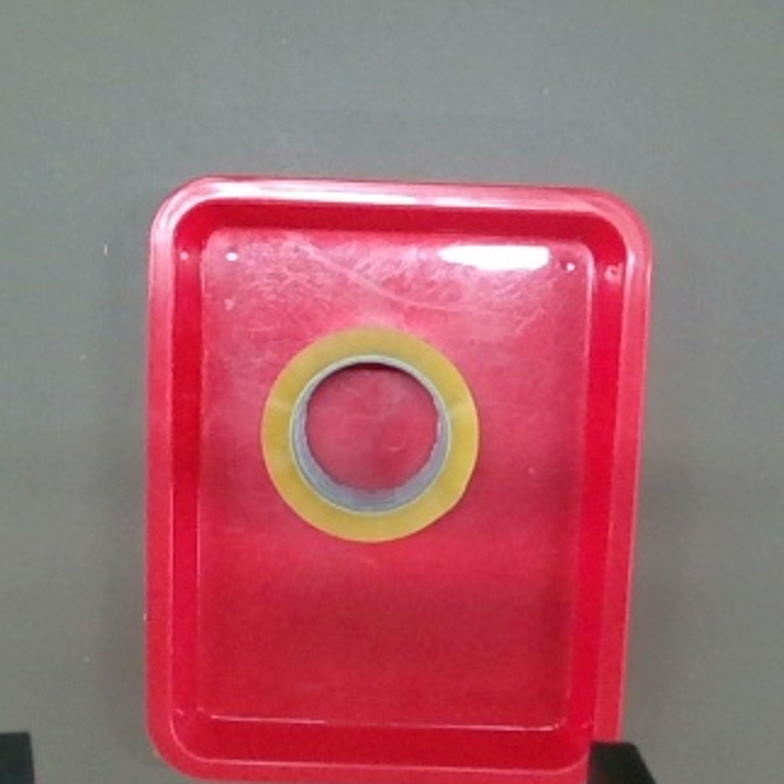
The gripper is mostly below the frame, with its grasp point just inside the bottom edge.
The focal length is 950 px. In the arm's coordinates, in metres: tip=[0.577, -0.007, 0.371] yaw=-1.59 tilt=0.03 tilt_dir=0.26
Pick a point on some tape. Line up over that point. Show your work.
Tape: at (283, 444)
Where the gripper would land: (362, 470)
Gap right in the picture: about -0.038 m
Gap up in the picture: about 0.021 m
Picture right, in the arm's axes = (cos(yaw), sin(yaw)) = (cos(-1.59), sin(-1.59)) = (-0.019, -1.000)
Picture up, in the arm's axes = (-sin(yaw), cos(yaw)) = (1.000, -0.019)
Move = gap right * picture right + gap up * picture up = -0.038 * (-0.019, -1.000) + 0.021 * (1.000, -0.019) = (0.022, 0.038) m
Target = tip + move = (0.577, -0.007) + (0.022, 0.038) = (0.599, 0.031) m
Distance to move = sqrt(0.022^2 + 0.038^2) = 0.044 m
Already lined up (within 0.02 m)? 0.044 >= 0.02, so no
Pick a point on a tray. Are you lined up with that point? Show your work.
Tray: at (208, 648)
Where the gripper would land: (362, 470)
Gap right in the picture: about -0.091 m
Gap up in the picture: about -0.104 m
Picture right, in the arm's axes = (cos(yaw), sin(yaw)) = (cos(-1.59), sin(-1.59)) = (-0.019, -1.000)
Picture up, in the arm's axes = (-sin(yaw), cos(yaw)) = (1.000, -0.019)
Move = gap right * picture right + gap up * picture up = -0.091 * (-0.019, -1.000) + (-0.104) * (1.000, -0.019) = (-0.102, 0.093) m
Target = tip + move = (0.577, -0.007) + (-0.102, 0.093) = (0.475, 0.086) m
Distance to move = sqrt((-0.102)^2 + 0.093^2) = 0.138 m
Lined up (within 0.02 m)? 0.138 >= 0.02, so no
